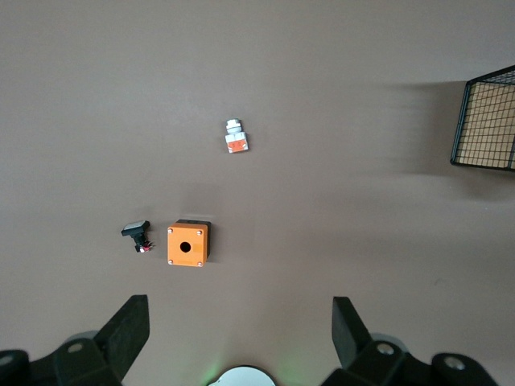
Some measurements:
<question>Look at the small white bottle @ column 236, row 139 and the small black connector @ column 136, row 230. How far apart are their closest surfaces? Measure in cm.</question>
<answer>23 cm</answer>
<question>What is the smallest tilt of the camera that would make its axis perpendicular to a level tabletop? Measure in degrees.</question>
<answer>10 deg</answer>
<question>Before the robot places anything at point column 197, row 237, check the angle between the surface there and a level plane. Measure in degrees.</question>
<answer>2 deg</answer>
